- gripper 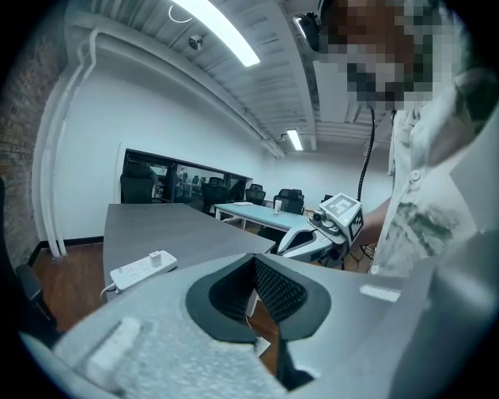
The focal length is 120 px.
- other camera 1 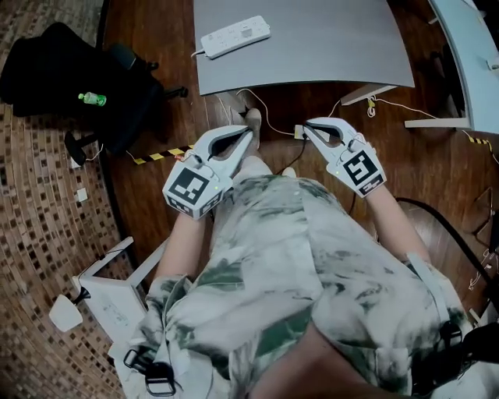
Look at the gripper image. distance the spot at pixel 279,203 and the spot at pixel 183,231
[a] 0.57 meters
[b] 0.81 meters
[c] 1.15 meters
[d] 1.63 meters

[c]

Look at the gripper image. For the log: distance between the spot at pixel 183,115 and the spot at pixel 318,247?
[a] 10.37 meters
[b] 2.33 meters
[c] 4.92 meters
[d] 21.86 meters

[b]

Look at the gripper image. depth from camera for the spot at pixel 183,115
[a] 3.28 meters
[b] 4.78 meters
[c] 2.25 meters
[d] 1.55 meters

[d]

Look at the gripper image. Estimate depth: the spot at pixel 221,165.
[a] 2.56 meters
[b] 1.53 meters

[a]

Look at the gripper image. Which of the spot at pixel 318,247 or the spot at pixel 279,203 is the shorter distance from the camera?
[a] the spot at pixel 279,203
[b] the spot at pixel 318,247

[b]

